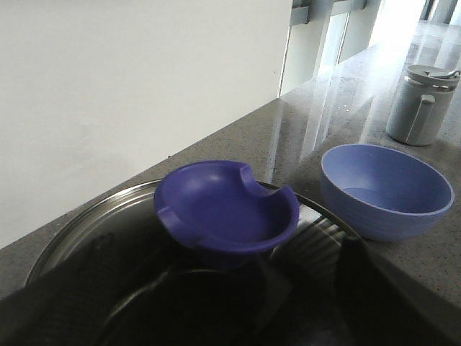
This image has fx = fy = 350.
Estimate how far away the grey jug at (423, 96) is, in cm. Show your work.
Physical span ≈ 14.3 cm
Edge pixels: (406, 142), (435, 67)
Apparent span = sqrt((435 - 406)^2 + (142 - 67)^2) = 80 px
Depth = focal length * physical span / apparent span = 350 * 14.3 / 80 = 62.6 cm
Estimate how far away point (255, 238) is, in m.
0.15
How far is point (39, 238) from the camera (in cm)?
37.1
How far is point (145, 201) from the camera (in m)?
0.23
